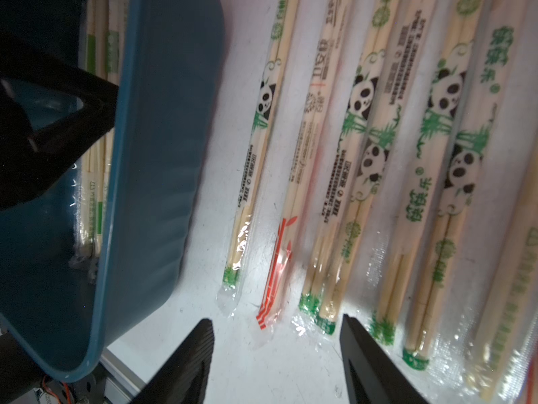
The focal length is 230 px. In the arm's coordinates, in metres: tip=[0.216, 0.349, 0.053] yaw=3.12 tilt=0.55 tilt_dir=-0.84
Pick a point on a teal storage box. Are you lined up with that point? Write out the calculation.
Teal storage box: pixel (65, 317)
Going straight down, the gripper lands at: (309, 291)
Gap right in the image: about -0.166 m
Gap up in the image: about -0.032 m
Image right, in the arm's axes = (cos(yaw), sin(yaw)) = (cos(3.12), sin(3.12)) = (-1.000, 0.022)
Image up, in the arm's axes = (-sin(yaw), cos(yaw)) = (-0.022, -1.000)
Move = gap right * image right + gap up * image up = -0.166 * (-1.000, 0.022) + (-0.032) * (-0.022, -1.000) = (0.167, 0.028) m
Target = tip + move = (0.216, 0.349) + (0.167, 0.028) = (0.383, 0.377) m
Length of the move = sqrt(0.167^2 + 0.028^2) = 0.169 m
Lined up (within 0.02 m)? 0.169 >= 0.02, so no
